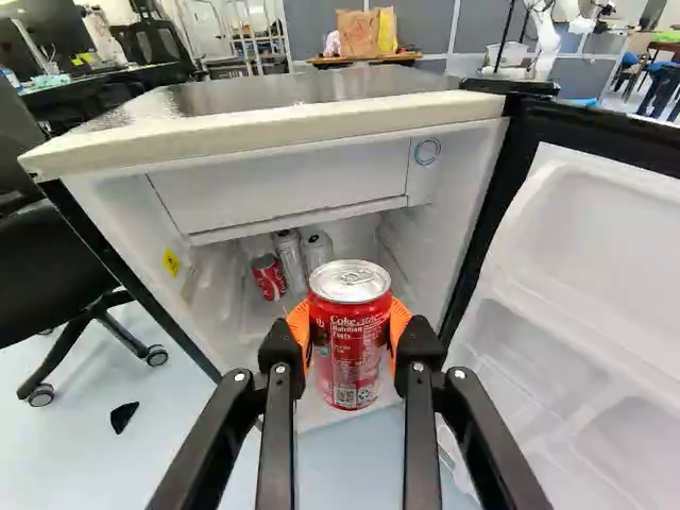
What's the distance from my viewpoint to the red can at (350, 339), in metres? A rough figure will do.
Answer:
Depth: 0.16 metres.
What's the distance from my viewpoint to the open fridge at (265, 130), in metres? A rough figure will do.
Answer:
Depth: 0.22 metres.
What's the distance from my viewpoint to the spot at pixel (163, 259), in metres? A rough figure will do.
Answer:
Depth: 0.31 metres.
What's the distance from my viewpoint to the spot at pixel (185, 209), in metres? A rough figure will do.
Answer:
Depth: 0.32 metres.
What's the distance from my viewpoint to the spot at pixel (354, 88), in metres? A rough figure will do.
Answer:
Depth: 0.31 metres.
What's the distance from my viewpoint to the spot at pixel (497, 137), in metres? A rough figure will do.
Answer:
Depth: 0.28 metres.
